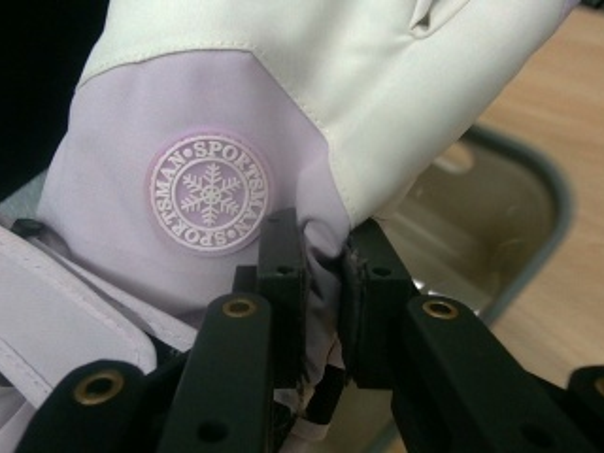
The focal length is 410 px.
Input: Quick sanity check: the surface at 455,51 more than 18 cm out from the camera? Return a boolean.
Output: False
Input: What is the depth value of the surface at 83,268 in cm? Just the number.
Output: 9.6
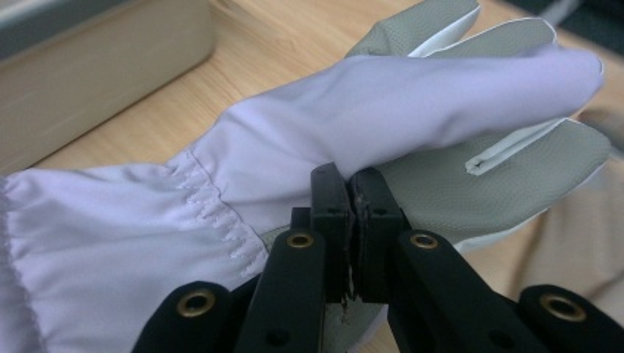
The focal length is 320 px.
Input: Quick sanity check: the surface at 514,283 more than 30 cm out from the camera? Return a boolean.
Output: False
Input: What is the depth value of the surface at 417,239 in cm? Just the number.
Output: 7.2
